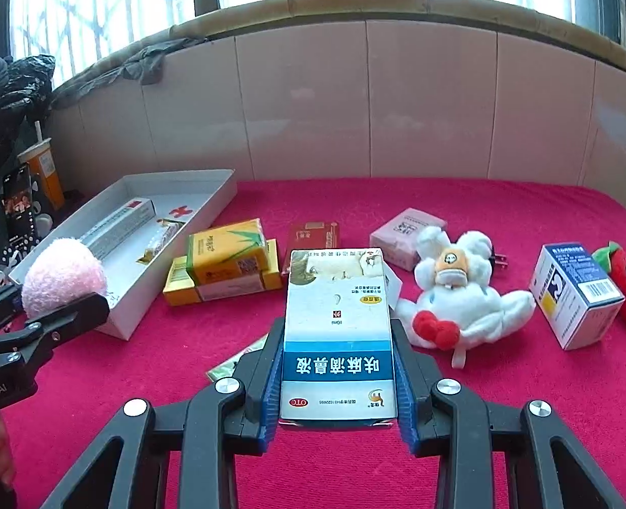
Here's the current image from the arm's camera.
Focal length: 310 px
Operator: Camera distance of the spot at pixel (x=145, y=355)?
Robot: roughly 9.5 inches
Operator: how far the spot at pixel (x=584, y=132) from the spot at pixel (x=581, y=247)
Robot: roughly 12.9 inches
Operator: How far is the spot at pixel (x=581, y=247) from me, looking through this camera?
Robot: roughly 8.2 inches
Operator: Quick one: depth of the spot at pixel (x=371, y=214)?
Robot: roughly 15.3 inches
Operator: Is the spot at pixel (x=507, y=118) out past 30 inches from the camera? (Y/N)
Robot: N
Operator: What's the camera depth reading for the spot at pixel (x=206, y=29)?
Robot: roughly 16.0 inches
